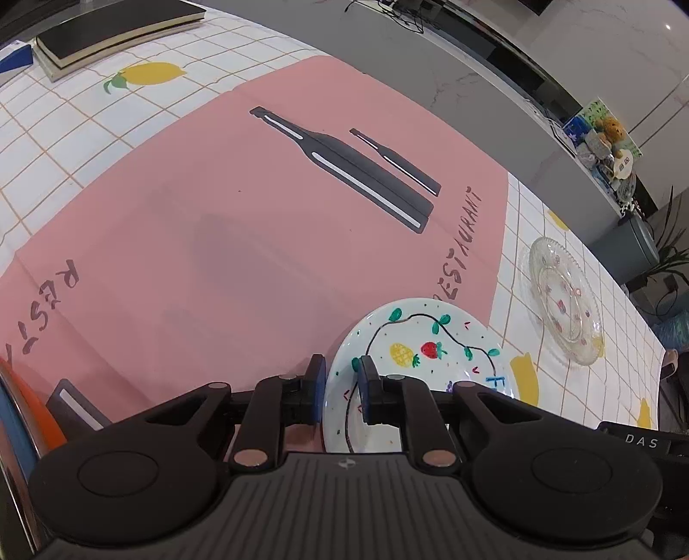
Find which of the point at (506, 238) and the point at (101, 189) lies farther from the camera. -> the point at (506, 238)
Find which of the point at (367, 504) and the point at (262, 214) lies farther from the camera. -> the point at (262, 214)
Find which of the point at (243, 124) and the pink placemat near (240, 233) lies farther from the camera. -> the point at (243, 124)
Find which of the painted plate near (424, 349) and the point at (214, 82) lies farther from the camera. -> the point at (214, 82)
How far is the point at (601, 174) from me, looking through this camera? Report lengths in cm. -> 107.9 cm
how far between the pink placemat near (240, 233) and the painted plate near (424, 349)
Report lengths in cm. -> 13.4 cm
